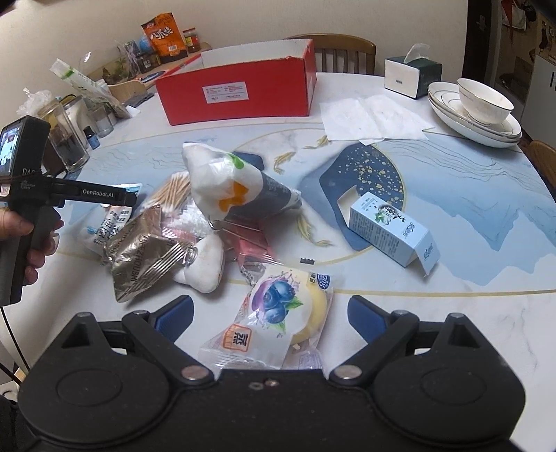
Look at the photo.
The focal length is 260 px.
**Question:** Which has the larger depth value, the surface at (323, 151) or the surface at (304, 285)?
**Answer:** The surface at (323, 151).

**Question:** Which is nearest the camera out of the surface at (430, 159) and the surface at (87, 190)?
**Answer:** The surface at (87, 190).

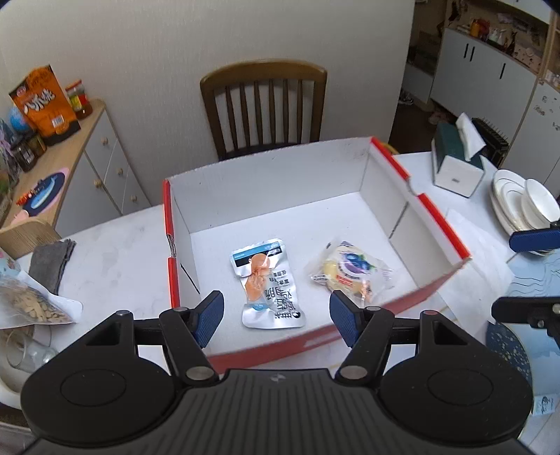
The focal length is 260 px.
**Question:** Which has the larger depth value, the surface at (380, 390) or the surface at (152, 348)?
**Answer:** The surface at (152, 348).

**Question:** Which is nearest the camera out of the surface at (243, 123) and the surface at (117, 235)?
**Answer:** The surface at (117, 235).

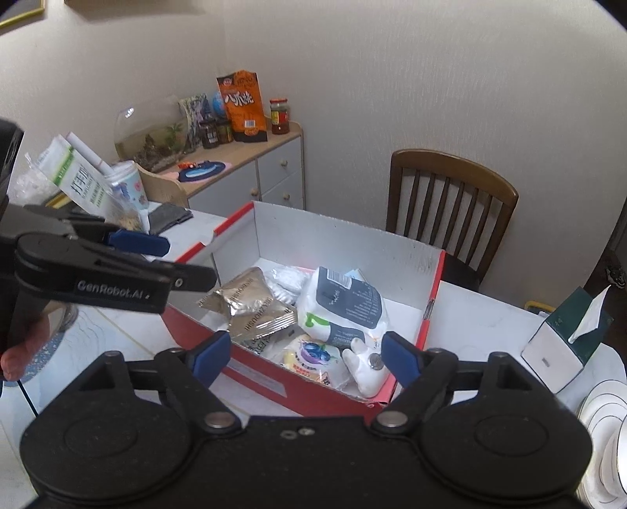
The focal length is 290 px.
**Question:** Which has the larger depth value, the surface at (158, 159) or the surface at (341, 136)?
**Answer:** The surface at (341, 136).

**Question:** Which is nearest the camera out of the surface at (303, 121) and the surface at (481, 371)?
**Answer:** The surface at (481, 371).

